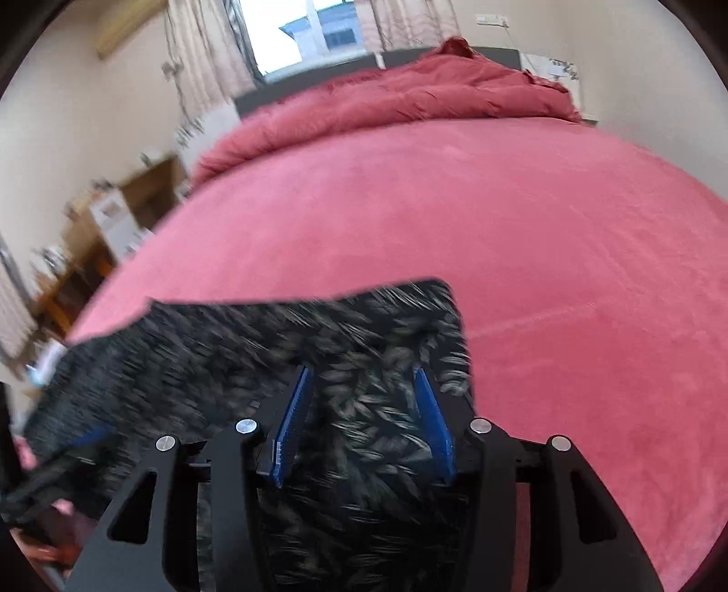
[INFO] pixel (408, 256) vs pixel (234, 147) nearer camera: pixel (408, 256)
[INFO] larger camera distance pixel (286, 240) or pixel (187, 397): pixel (286, 240)
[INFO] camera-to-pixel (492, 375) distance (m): 0.145
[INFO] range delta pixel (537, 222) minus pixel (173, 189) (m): -1.479
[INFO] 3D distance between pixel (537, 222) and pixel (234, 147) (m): 1.077
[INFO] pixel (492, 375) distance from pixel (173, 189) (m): 2.432
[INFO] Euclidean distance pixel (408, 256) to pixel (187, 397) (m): 0.209
